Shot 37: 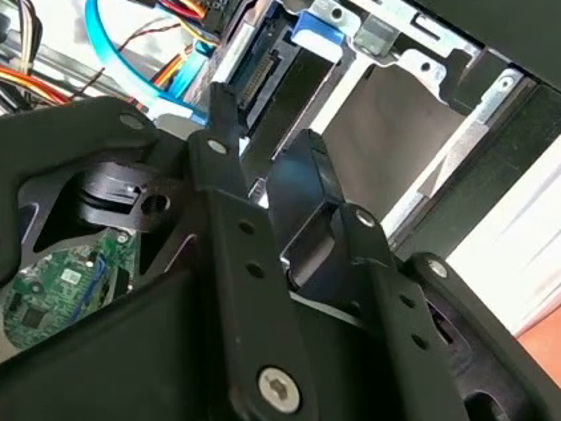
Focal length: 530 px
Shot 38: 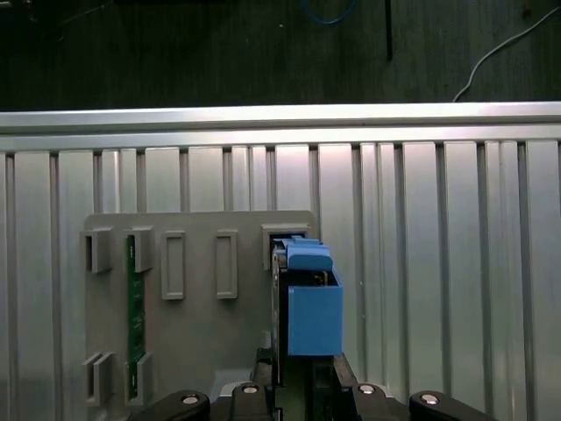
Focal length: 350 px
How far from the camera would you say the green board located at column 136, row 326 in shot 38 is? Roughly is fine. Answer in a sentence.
The z-distance from the camera to the green board located at column 136, row 326 in shot 38 is 11 inches.
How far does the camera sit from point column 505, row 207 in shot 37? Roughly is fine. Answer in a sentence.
Looking through the camera, point column 505, row 207 in shot 37 is about 16 inches away.
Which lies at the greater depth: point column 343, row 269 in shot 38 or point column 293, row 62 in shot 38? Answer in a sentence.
Of point column 343, row 269 in shot 38 and point column 293, row 62 in shot 38, the more remote from the camera is point column 293, row 62 in shot 38.
